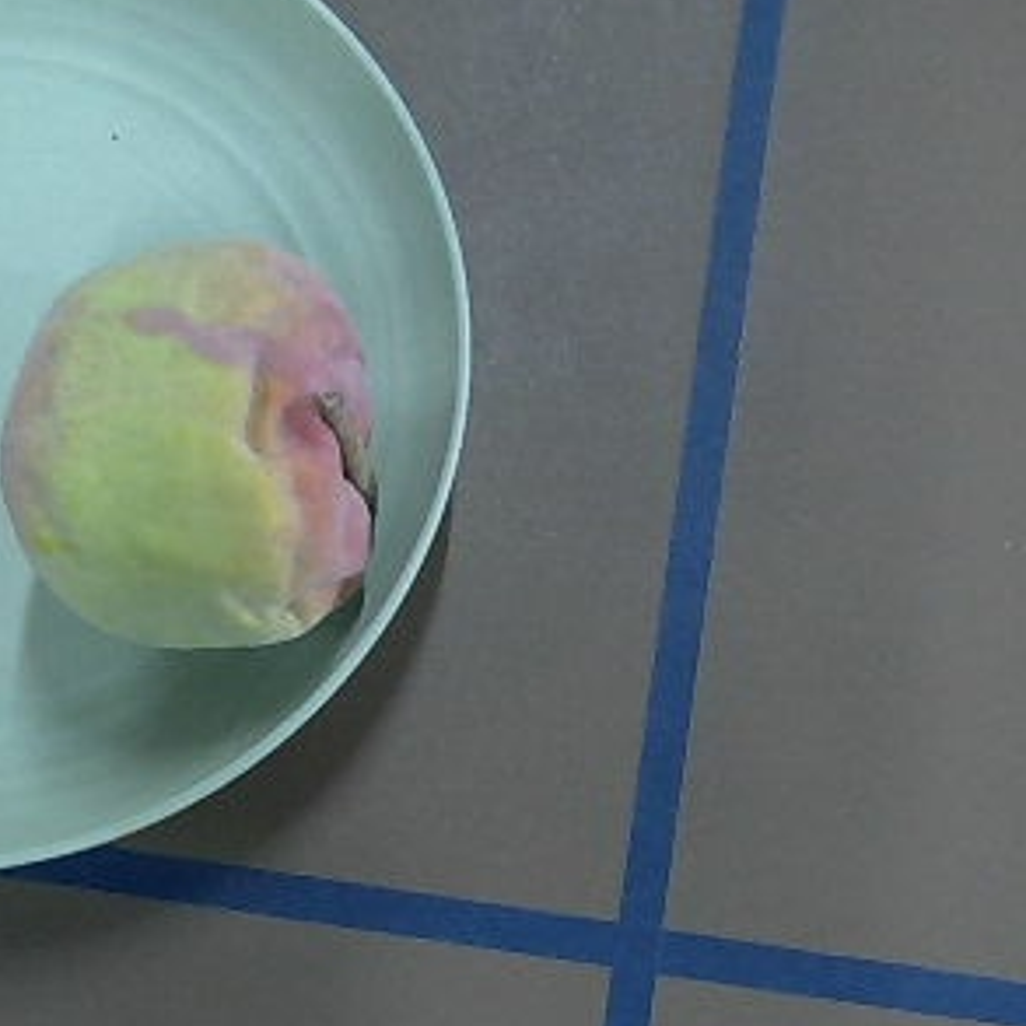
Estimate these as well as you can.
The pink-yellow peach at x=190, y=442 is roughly 7.3 centimeters across.
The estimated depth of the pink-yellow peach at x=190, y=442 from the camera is 30.1 centimeters.
